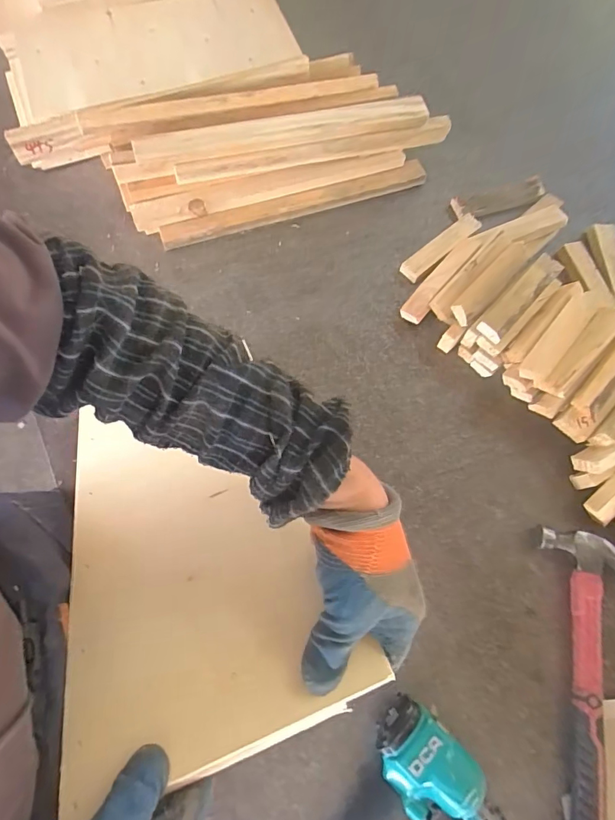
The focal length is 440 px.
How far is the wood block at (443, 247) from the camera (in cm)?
70.2
